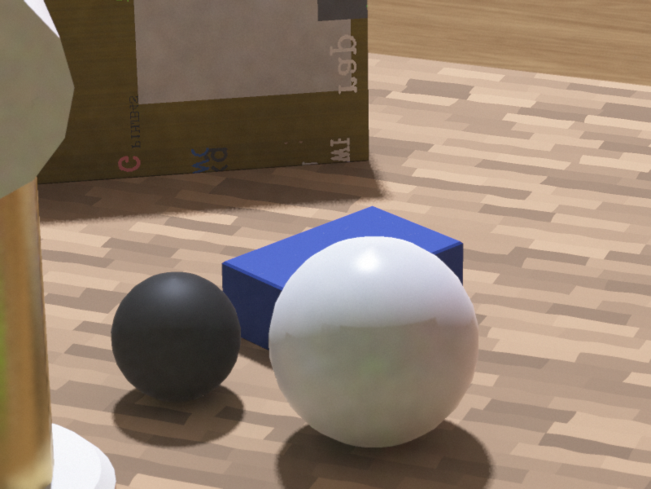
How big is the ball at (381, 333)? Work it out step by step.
Actual span ≈ 6.6 cm
Edge pixels: (299, 416), (448, 267)
Span in the image = √((448 − 299)² + (416 − 267)²) = 211 px
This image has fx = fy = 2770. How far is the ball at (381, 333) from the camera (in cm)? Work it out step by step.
Depth = focal length × actual span ÷ span in the image = 2770 × 6.6 ÷ 211 = 86.6 cm
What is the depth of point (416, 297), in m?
0.850
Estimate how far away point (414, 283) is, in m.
0.853
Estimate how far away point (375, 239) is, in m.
0.870
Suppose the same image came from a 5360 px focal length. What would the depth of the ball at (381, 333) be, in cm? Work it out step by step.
Depth = focal length × actual span ÷ span in the image = 5360 × 6.6 ÷ 211 = 167.7 cm
